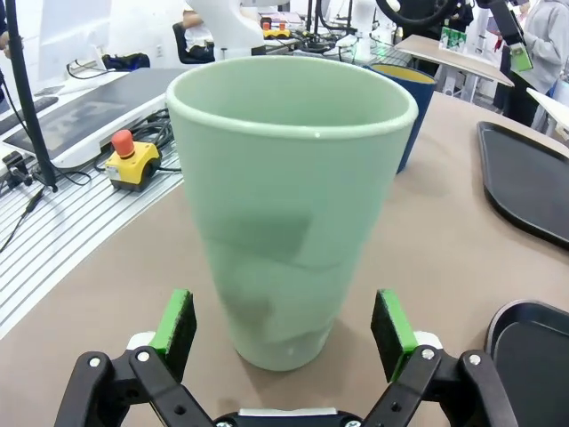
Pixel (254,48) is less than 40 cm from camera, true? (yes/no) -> no
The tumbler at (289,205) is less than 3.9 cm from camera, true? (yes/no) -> no
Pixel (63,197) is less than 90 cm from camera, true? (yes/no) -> yes
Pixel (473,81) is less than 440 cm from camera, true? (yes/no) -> yes
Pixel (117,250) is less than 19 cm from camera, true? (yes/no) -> no
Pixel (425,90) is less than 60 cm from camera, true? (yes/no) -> yes
